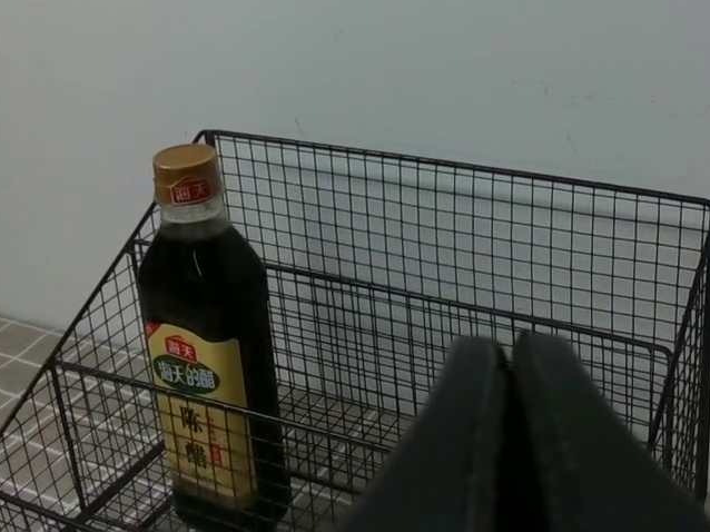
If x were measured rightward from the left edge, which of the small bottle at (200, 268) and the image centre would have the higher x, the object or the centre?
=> the centre
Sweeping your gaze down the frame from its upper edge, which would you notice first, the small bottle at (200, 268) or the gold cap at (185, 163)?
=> the gold cap
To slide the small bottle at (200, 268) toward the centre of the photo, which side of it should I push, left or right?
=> left
